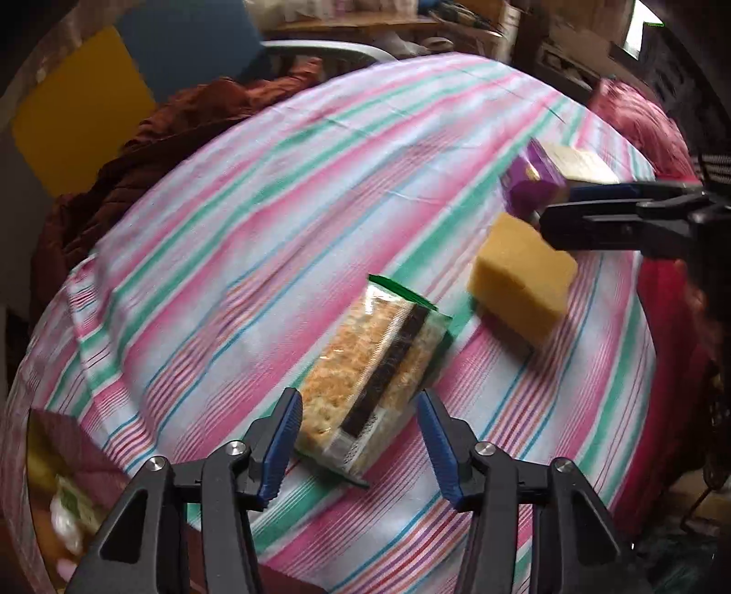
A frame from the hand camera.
So how far away from us is the point at column 262, row 280 in this picture?
Answer:
7.1 in
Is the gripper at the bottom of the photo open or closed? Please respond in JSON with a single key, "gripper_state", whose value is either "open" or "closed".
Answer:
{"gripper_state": "open"}
depth check: the point at column 231, row 301 beyond the cracker packet seen at column 372, row 376? True or false?
Answer:
True
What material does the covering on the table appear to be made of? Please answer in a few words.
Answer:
Woven fabric
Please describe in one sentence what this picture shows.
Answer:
A gripper with two dark jaws is positioned over a table covered with a striped cloth, on which a packet of crackers and a yellow sponge-like block are lying, with part of another dark mechanical device visible on the right.
